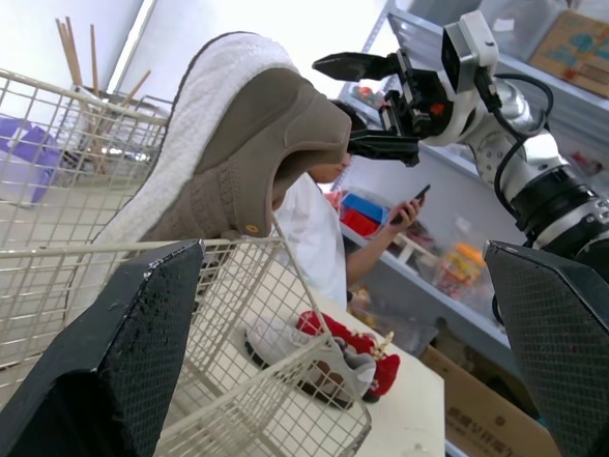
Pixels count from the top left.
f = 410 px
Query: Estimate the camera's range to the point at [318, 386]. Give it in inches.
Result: I'd say 19.1 inches.
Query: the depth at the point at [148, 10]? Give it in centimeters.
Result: About 100.4 centimeters.
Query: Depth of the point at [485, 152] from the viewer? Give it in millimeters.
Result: It's about 395 millimeters away.
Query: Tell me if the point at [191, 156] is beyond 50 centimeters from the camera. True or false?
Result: False.
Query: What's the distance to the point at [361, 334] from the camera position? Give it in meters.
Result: About 0.572 meters.
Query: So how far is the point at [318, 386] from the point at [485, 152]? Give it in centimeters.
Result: Somewhere around 31.9 centimeters.
